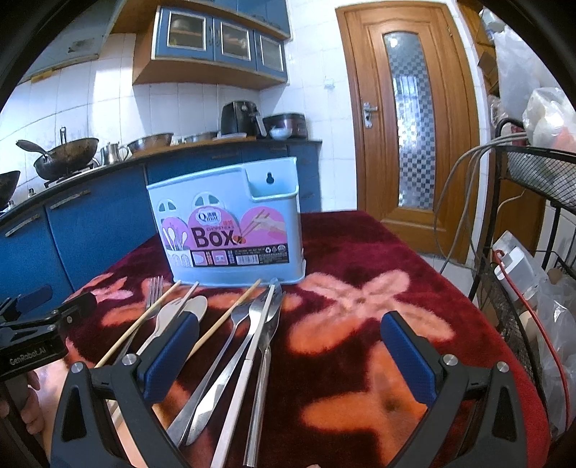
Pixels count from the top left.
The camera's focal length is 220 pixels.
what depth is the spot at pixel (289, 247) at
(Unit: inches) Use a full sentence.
The range from the camera to the spot at pixel (289, 247) is 9.8 in.

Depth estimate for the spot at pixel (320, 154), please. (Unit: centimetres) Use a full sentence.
The camera sees the spot at pixel (320, 154) at a depth of 155.2 cm.

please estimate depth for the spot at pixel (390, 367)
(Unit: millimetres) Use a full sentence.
From the viewpoint of this photo, the spot at pixel (390, 367) is 128 mm away.

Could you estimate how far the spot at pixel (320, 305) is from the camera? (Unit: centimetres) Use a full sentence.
The spot at pixel (320, 305) lies at roughly 21.2 cm from the camera.

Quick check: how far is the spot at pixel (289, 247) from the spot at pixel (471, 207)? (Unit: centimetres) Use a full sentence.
A string stretched from the spot at pixel (289, 247) to the spot at pixel (471, 207) would measure 145.8 cm.

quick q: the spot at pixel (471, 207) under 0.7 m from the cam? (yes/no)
no

